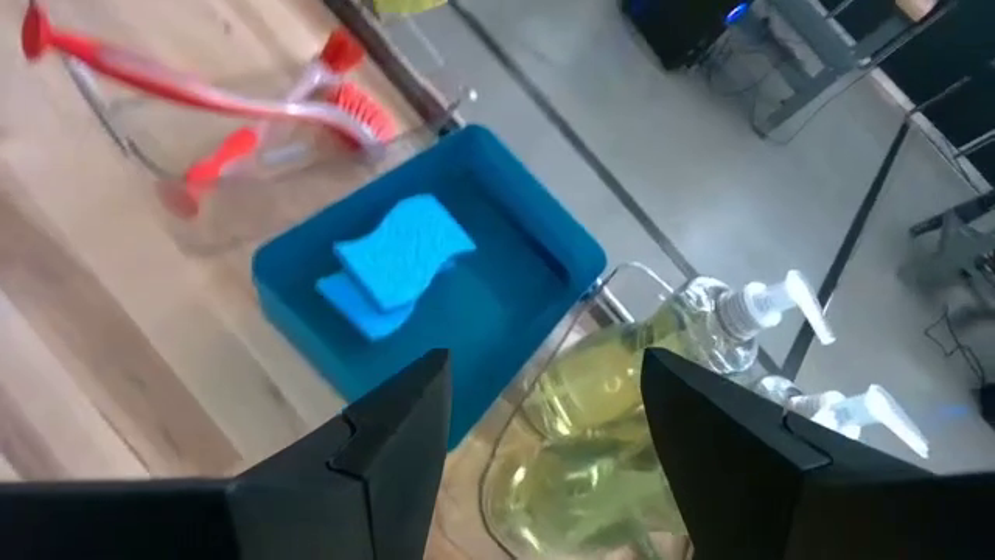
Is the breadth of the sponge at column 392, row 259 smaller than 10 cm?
yes
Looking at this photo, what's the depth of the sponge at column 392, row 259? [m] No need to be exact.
0.40 m
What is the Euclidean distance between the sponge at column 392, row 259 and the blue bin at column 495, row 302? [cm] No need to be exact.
12 cm
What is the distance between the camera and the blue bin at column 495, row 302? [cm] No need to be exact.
48 cm
